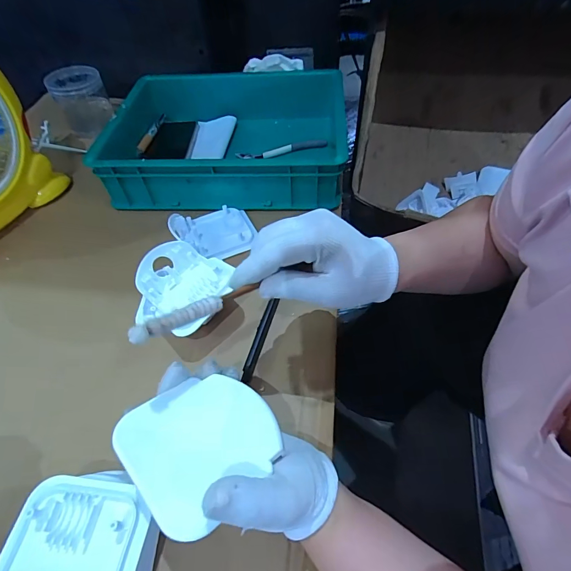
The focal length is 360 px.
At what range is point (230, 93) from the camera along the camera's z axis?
0.61 metres

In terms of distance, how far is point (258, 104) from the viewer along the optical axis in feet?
2.04

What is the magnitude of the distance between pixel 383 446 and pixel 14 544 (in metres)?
0.74

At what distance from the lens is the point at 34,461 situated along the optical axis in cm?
31.1

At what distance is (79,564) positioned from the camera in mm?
232

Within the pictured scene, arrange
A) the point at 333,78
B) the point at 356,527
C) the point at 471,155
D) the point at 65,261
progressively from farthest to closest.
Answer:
the point at 471,155 → the point at 333,78 → the point at 65,261 → the point at 356,527

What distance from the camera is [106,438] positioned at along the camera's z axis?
0.32 metres

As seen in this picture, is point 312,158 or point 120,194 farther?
point 312,158

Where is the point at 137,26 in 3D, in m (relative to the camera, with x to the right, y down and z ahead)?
(-0.251, -0.439, 0.610)

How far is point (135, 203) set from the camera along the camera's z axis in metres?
0.50

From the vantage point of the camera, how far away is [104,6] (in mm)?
573

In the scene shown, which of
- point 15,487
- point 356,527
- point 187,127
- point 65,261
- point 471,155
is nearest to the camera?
point 356,527

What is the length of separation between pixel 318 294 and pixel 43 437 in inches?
11.17

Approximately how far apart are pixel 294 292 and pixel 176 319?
0.09 meters

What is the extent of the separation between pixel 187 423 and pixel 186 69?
2.376 ft

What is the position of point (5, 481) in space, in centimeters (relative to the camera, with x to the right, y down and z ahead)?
(-23.4, 16.4, 30.1)

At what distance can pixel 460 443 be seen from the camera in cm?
81.0

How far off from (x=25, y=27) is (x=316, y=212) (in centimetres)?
66.7

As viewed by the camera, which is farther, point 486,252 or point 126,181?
point 126,181

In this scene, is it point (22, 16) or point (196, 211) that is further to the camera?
point (22, 16)

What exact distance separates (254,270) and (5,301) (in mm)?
343

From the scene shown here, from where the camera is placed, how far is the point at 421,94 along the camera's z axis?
896 mm

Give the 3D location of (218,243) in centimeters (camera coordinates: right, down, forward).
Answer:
(-8.6, -5.4, 46.1)
